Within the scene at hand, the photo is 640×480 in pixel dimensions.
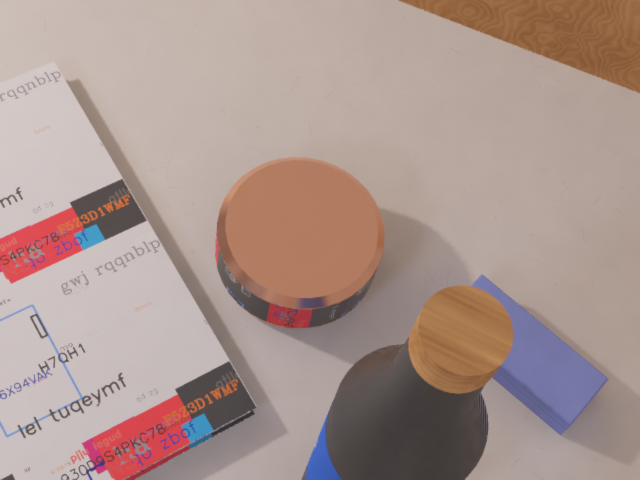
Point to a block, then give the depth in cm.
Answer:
[543,367], 59.5 cm

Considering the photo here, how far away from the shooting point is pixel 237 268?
583 mm

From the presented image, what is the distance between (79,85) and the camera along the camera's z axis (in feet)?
2.156

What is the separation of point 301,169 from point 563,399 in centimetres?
17.5

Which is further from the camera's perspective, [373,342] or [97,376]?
[373,342]

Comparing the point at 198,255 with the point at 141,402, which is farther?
the point at 198,255

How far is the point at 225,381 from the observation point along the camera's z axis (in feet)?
1.906

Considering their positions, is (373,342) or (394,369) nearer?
(394,369)

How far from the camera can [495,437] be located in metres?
0.597

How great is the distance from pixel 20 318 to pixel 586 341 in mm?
291

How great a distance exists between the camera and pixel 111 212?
0.613 meters

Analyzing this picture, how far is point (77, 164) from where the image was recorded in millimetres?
623

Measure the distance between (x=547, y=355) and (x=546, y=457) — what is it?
5.1 cm

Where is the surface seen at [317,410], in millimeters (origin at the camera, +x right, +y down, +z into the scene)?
(-1, 85, 592)

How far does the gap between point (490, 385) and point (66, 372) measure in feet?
0.698

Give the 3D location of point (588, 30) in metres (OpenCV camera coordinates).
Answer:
(0.206, -0.160, 0.911)

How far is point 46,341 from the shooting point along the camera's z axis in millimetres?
579

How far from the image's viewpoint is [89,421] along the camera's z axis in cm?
56.5
